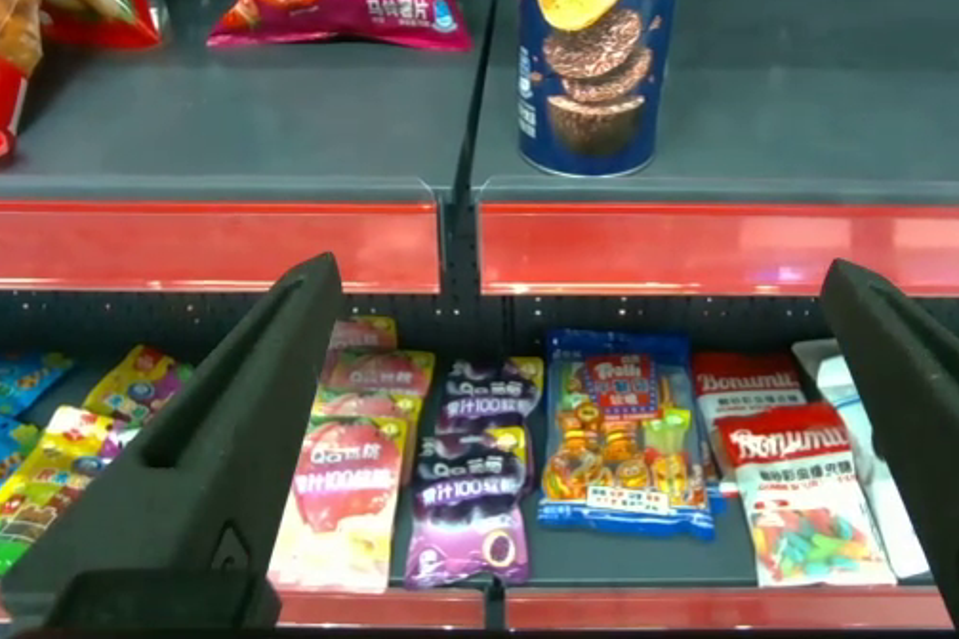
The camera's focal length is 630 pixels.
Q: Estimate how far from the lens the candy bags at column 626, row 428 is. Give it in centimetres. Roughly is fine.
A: approximately 63 centimetres
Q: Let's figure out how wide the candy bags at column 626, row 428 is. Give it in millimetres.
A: approximately 149 millimetres
